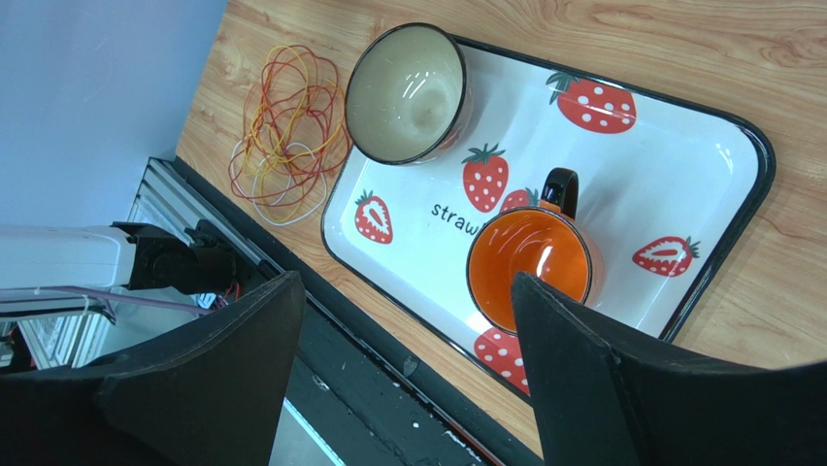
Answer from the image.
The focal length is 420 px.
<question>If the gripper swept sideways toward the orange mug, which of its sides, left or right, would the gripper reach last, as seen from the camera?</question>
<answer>right</answer>
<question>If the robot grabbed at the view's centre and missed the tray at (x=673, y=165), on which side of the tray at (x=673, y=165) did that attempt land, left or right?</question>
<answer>left</answer>
